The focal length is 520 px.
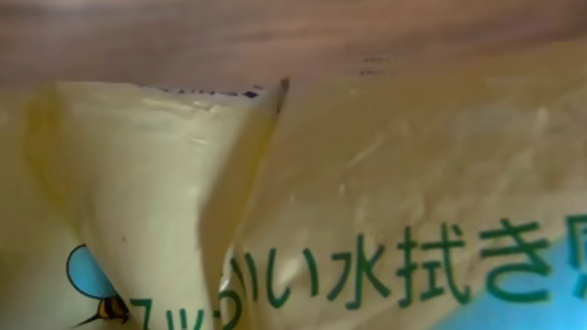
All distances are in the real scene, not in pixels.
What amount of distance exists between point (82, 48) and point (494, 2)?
0.261 metres

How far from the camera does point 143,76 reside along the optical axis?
0.266 m

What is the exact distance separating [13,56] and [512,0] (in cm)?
30.8

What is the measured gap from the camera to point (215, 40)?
277 mm

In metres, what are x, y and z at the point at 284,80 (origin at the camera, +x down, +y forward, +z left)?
(-0.048, 0.298, 0.006)

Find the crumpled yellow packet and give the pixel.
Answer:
[437, 231]

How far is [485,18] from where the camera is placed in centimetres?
35.0

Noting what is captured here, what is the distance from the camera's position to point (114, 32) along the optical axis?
252 mm

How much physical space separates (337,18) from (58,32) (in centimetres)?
15.4

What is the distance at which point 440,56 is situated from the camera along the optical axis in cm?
34.6

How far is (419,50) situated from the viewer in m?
0.337

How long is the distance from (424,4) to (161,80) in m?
0.169

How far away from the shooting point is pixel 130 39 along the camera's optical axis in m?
0.257

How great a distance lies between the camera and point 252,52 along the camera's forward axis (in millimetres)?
288

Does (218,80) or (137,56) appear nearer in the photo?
(137,56)

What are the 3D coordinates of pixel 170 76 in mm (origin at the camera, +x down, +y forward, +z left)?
(-48, 273, 66)
